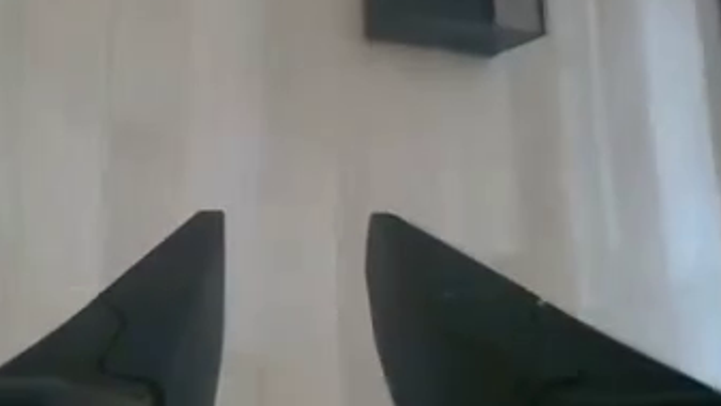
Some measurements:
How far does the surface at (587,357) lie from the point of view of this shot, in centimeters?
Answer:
7.2 centimeters
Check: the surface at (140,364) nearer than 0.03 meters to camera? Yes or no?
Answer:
no
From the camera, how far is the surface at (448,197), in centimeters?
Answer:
46.9 centimeters
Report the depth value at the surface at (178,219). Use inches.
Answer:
14.6 inches
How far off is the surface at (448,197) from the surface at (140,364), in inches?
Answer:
16.2 inches
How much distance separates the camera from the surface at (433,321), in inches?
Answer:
3.3 inches
